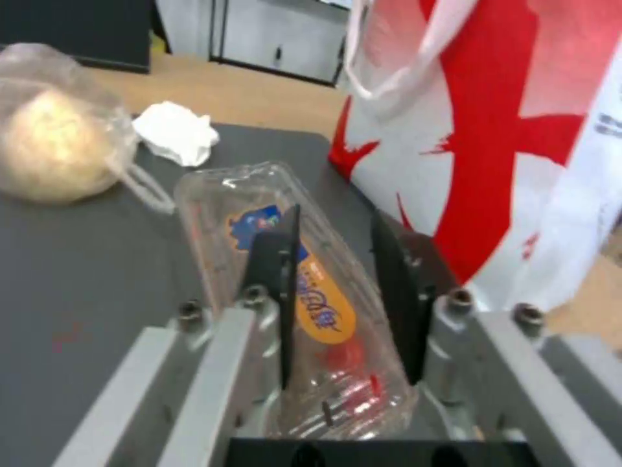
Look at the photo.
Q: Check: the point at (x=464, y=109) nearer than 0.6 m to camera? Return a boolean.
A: true
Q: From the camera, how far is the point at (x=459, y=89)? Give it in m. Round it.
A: approx. 0.25 m
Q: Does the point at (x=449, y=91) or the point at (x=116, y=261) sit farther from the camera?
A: the point at (x=449, y=91)
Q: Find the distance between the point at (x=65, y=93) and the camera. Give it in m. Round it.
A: approx. 0.24 m
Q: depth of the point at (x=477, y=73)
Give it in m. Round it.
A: approx. 0.24 m
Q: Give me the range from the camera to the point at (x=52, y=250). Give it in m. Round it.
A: approx. 0.21 m
